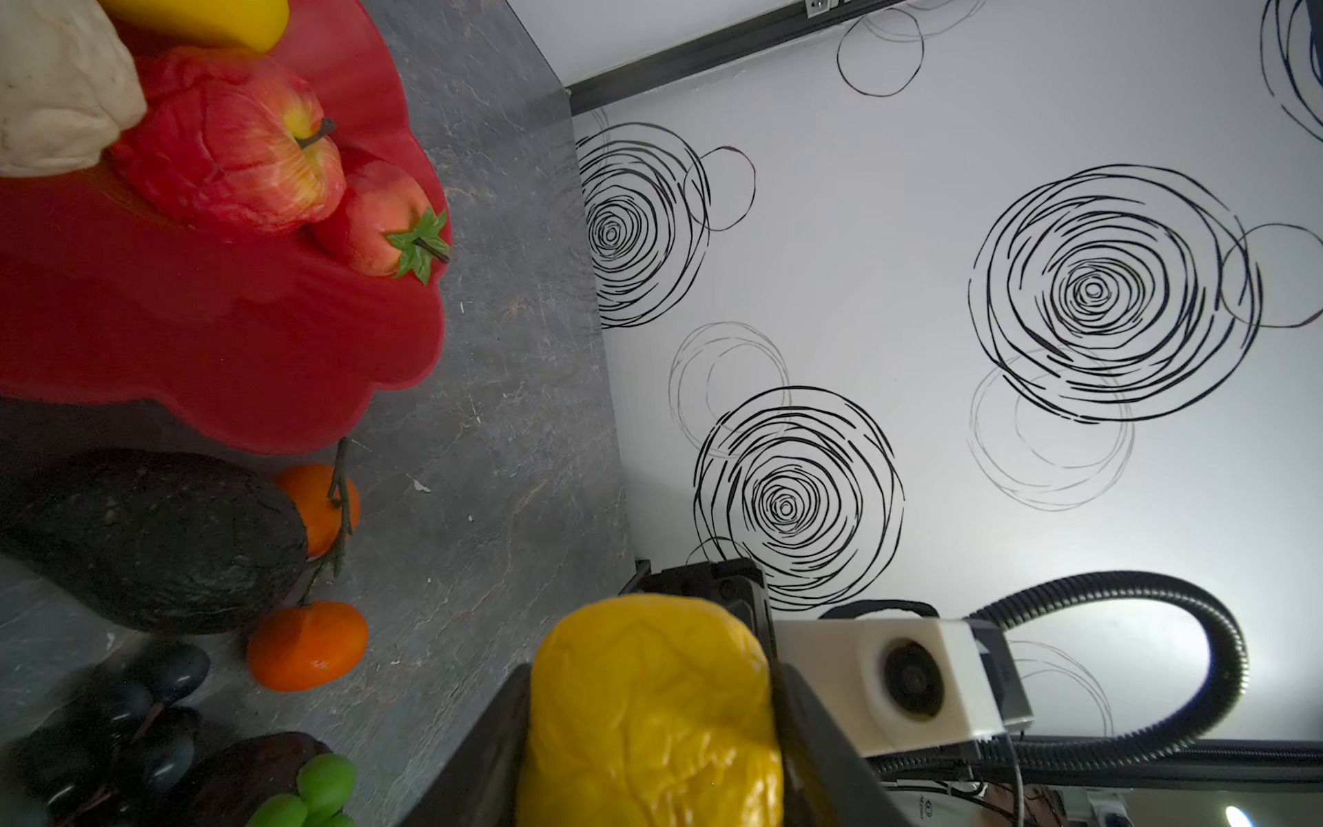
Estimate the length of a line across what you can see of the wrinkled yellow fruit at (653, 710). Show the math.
True size ≈ 4.1 cm
Opposite edges: (530, 710), (772, 710)
Apparent size = 772 − 530 = 242 px
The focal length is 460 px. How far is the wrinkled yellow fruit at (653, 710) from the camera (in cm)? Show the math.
Distance from the camera = focal length × true size / apparent size = 460 × 4.1 / 242 = 7.8 cm
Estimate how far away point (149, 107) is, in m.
0.168
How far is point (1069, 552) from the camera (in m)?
0.631
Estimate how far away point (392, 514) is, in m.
0.295
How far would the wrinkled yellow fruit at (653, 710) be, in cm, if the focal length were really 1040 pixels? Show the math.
Distance from the camera = focal length × true size / apparent size = 1040 × 4.1 / 242 = 17.6 cm
